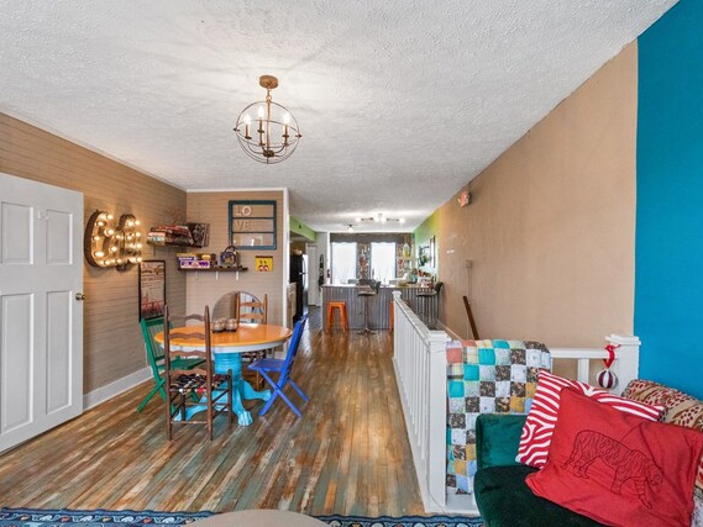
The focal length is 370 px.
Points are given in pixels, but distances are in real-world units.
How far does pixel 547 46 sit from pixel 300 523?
245 cm

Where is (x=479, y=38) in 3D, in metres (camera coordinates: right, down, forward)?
(0.65, -1.14, 1.87)

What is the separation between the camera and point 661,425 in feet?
4.20

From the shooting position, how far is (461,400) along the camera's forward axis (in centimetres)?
194

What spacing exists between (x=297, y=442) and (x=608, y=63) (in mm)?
3188

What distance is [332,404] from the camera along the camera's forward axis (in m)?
3.58

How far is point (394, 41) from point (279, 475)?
103 inches

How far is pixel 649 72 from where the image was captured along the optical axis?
5.91 ft

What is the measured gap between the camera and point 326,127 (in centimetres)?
309

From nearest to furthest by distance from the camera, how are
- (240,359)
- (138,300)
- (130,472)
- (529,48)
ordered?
(529,48)
(130,472)
(240,359)
(138,300)

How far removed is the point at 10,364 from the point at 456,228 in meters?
5.33

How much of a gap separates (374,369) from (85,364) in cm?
309

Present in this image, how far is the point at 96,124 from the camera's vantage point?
3003mm

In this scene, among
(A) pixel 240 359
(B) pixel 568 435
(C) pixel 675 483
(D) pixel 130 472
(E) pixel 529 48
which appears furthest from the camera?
(A) pixel 240 359

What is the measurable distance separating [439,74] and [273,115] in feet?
4.21

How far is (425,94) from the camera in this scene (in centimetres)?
249

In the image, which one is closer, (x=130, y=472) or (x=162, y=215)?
(x=130, y=472)

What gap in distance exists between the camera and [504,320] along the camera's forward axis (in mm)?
3676

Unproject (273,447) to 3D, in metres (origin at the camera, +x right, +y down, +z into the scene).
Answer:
(-0.57, 1.35, 2.73)

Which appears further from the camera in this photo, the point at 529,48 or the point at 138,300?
the point at 138,300

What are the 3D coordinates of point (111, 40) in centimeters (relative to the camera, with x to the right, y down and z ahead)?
(-122, -114, 190)

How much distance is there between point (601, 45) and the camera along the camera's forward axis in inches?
76.2
